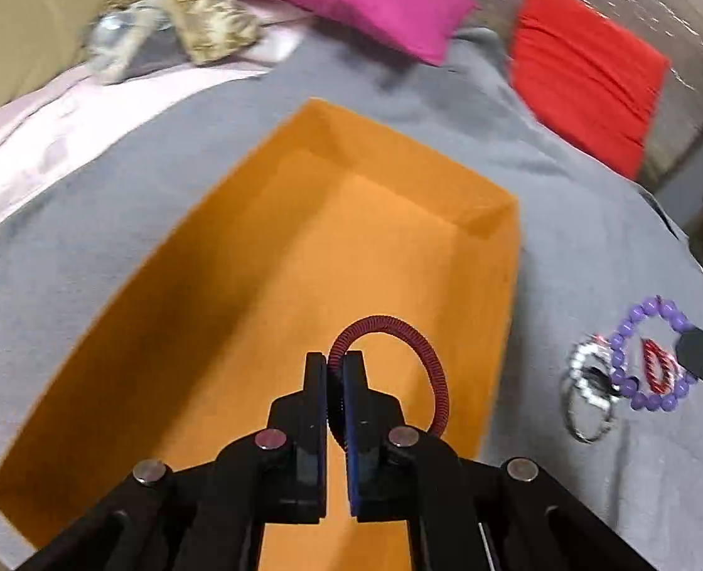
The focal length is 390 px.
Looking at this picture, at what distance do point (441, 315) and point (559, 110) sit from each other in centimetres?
63.8

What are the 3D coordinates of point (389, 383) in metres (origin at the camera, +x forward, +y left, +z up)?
(0.246, -0.025, -0.064)

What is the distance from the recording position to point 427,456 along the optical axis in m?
0.076

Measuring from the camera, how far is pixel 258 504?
65 millimetres

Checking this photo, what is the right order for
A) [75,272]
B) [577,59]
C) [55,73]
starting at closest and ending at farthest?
[75,272] → [55,73] → [577,59]

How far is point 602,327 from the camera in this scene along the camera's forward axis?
0.340 meters

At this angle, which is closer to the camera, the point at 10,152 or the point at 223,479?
the point at 223,479

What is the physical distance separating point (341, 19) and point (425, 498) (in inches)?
18.87

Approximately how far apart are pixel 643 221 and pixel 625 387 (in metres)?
0.408

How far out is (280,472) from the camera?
7.5cm

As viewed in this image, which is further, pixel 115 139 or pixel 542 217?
pixel 542 217

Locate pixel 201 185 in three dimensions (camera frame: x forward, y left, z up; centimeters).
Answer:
(29.6, 12.4, 8.3)

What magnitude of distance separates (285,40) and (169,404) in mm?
493

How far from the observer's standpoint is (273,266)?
0.883ft

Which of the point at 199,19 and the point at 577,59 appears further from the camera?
the point at 577,59

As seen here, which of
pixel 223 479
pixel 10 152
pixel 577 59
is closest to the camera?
pixel 223 479

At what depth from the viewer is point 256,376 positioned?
0.224 meters

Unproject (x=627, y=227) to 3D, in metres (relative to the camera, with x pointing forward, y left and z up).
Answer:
(0.488, -0.436, 0.083)

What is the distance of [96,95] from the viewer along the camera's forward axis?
342 mm

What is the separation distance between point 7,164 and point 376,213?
0.371 m

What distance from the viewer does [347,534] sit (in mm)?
189

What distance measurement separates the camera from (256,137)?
34.3 centimetres

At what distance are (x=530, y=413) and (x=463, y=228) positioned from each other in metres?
0.176
